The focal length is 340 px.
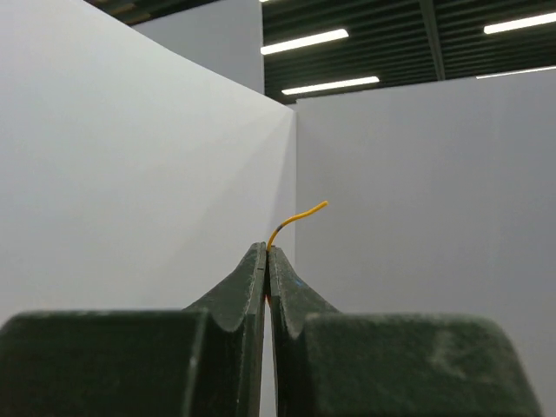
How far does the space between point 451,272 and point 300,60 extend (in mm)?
2707

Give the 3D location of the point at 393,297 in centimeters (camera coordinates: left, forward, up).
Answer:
(-25.0, 69.0, -17.4)

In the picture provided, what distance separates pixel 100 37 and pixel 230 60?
0.472m

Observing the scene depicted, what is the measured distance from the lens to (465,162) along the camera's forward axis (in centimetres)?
61.6

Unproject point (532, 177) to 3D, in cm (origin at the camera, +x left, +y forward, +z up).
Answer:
(-44.3, 56.9, 5.8)

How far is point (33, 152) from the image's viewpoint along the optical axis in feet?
1.007

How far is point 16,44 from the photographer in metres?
0.292

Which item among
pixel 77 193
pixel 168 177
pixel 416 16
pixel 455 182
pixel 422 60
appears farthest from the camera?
pixel 422 60

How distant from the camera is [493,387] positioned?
0.097 feet

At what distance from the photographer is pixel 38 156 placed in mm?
311

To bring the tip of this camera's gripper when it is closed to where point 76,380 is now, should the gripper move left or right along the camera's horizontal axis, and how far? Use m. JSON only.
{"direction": "left", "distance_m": 0.016}

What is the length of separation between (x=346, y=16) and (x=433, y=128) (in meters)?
2.034

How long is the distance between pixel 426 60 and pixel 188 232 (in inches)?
118.80

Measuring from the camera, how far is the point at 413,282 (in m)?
0.671

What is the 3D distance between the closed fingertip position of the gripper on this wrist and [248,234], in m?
0.474

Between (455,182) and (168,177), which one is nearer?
(168,177)

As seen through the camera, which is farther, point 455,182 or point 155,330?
point 455,182

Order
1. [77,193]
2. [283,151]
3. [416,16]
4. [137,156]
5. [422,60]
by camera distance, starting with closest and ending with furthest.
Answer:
[77,193]
[137,156]
[283,151]
[416,16]
[422,60]

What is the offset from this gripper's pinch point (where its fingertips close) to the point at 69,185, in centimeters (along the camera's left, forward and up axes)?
(19.9, 18.7, 4.4)

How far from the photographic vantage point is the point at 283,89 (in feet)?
11.657

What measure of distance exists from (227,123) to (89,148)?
0.246m

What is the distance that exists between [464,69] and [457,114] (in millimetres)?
2825

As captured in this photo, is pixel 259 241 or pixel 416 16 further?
pixel 416 16

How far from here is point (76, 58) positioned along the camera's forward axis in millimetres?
337

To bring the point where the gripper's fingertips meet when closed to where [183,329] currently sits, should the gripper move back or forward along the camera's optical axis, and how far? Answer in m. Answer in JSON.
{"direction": "back", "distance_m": 0.117}

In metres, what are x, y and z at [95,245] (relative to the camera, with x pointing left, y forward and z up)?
(0.188, 0.362, -0.036)

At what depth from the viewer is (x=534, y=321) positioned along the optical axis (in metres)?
0.579
